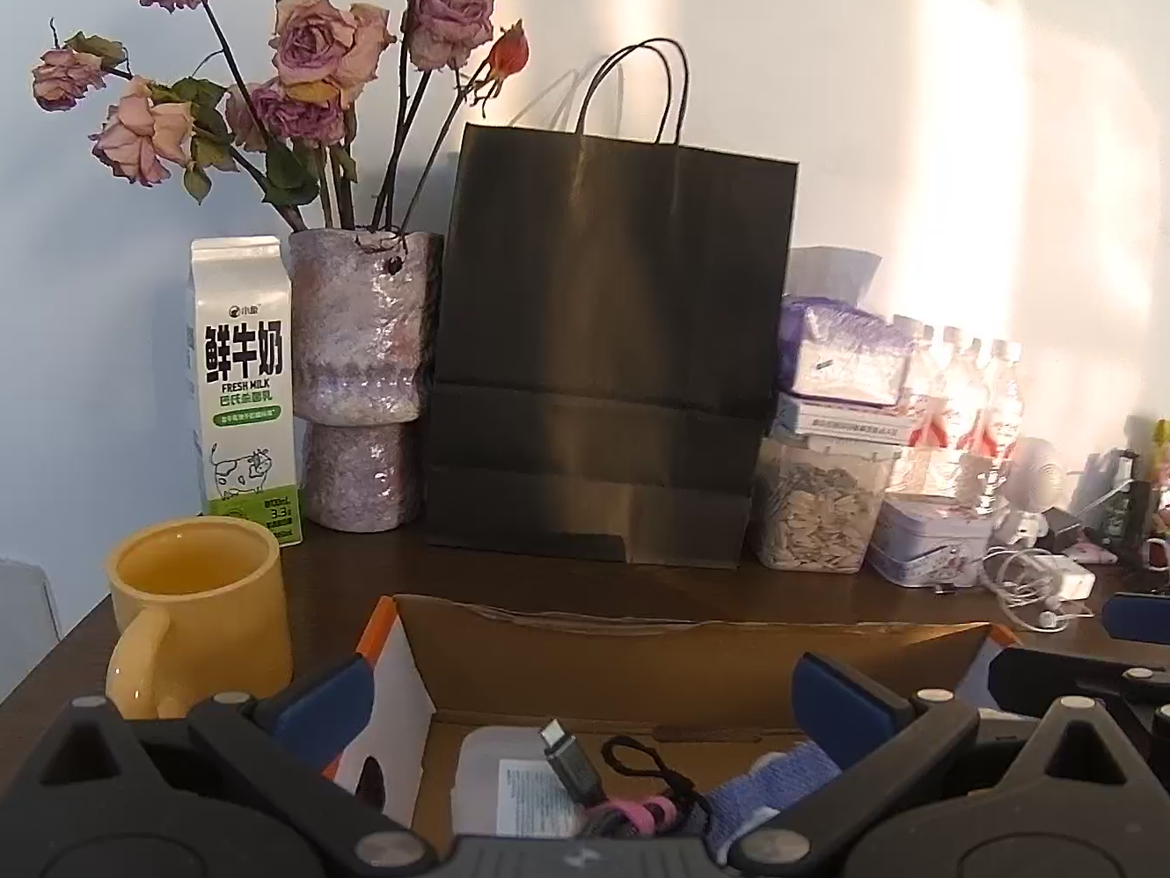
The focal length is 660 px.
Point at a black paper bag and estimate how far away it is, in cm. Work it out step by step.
Position in the image: (615, 280)
Endpoints: (442, 298), (775, 332)
Size in pixels = √((775 - 442)² + (332 - 298)²) = 335 px
True size ≈ 25.1 cm
Depth = focal length × true size / size in pixels = 660 × 25.1 / 335 = 49.5 cm
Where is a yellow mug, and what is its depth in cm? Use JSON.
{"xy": [175, 605], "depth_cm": 25.1}
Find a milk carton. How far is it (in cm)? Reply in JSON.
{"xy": [238, 339], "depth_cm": 40.5}
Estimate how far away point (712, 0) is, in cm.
47.8
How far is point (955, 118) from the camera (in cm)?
51.5
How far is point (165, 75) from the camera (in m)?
0.47
